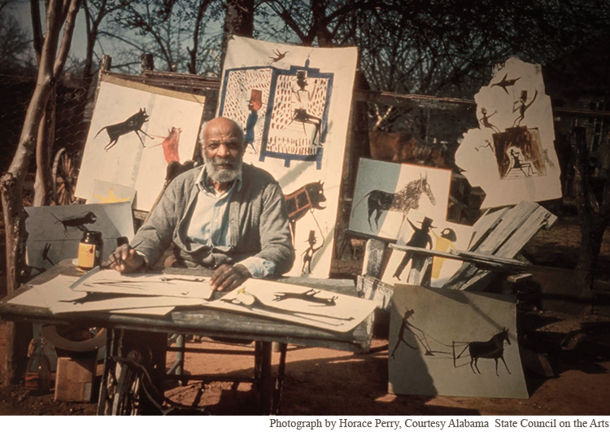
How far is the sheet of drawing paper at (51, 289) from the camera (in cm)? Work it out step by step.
Edge pixels: (7, 301), (86, 294)
Actual span ≈ 26.1 cm
Span in the image = √((86 - 7)² + (301 - 294)²) = 79 px
Focal length ≈ 540 px
Distance = focal length · actual span / span in the image = 540 · 26.1 / 79 = 178.4 cm
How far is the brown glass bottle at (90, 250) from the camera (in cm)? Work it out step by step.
Edge pixels: (90, 230), (87, 270)
Actual span ≈ 15.6 cm
Span in the image = √((90 - 87)² + (270 - 230)²) = 40 px
Distance = focal length · actual span / span in the image = 540 · 15.6 / 40 = 210.6 cm
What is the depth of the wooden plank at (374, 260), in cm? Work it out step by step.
Edge pixels: (377, 239), (370, 276)
Actual span ≈ 29.5 cm
Span in the image = √((377 - 370)² + (276 - 239)²) = 38 px
Distance = focal length · actual span / span in the image = 540 · 29.5 / 38 = 419.2 cm
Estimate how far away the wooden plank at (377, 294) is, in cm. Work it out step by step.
Edge pixels: (356, 284), (391, 299)
Actual span ≈ 28.1 cm
Span in the image = √((391 - 356)² + (299 - 284)²) = 38 px
Distance = focal length · actual span / span in the image = 540 · 28.1 / 38 = 399.3 cm
